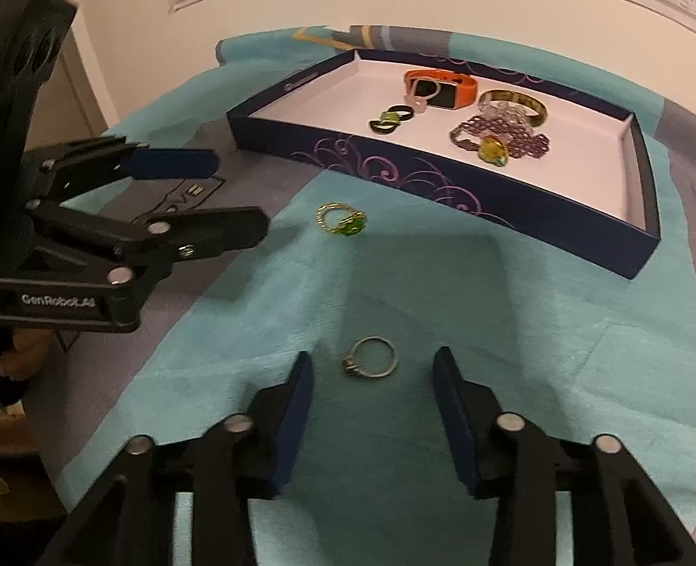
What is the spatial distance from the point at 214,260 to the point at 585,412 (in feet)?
0.634

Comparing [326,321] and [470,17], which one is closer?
[326,321]

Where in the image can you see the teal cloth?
(479, 325)

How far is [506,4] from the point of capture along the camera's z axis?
0.249 m

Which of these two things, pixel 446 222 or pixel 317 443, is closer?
pixel 317 443

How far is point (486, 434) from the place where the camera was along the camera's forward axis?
7.3 cm

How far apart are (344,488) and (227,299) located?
103 mm

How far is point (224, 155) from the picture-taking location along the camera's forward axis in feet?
0.825

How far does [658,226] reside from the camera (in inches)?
4.45

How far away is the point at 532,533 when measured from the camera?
41mm

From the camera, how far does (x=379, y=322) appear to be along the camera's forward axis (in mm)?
142

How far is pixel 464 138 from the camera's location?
0.221 meters

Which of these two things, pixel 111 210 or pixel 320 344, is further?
pixel 111 210

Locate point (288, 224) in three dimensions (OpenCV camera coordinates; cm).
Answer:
(-3.4, -3.3, 18.8)

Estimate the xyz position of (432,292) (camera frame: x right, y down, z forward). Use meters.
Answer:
(0.037, 0.004, 0.148)

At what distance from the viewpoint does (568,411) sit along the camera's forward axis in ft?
0.340

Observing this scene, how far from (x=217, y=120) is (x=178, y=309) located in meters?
0.234

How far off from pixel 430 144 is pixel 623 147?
18.1 cm
